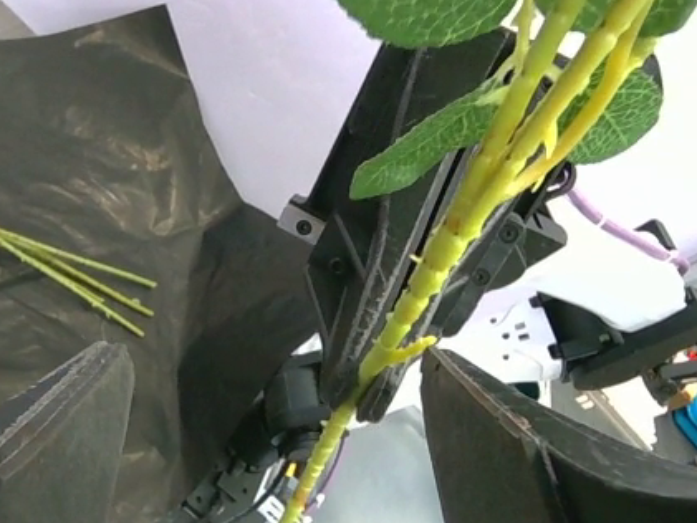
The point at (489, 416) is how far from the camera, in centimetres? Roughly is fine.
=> Roughly 10 centimetres.
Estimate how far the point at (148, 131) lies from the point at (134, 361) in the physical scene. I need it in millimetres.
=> About 290 millimetres apart.
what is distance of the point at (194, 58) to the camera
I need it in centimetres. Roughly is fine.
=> 78 centimetres or so.
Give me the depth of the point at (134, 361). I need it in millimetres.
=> 616 millimetres, roughly.
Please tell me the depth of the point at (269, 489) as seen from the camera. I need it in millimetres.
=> It's about 655 millimetres away.
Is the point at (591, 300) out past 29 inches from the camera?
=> No.
